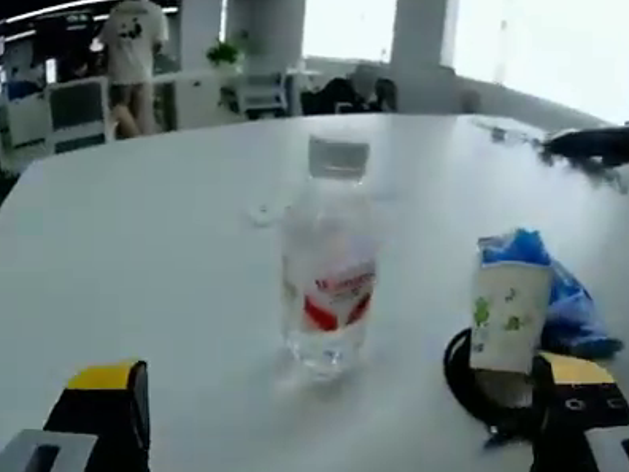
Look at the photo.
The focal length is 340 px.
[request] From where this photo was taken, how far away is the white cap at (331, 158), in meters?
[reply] 0.167 meters
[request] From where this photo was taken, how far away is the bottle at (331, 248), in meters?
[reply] 0.179 meters
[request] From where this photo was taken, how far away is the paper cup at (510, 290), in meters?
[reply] 0.221 meters
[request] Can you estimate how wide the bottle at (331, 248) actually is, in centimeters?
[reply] 5.3 centimeters
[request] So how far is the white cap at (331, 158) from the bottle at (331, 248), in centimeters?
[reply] 4.8 centimeters
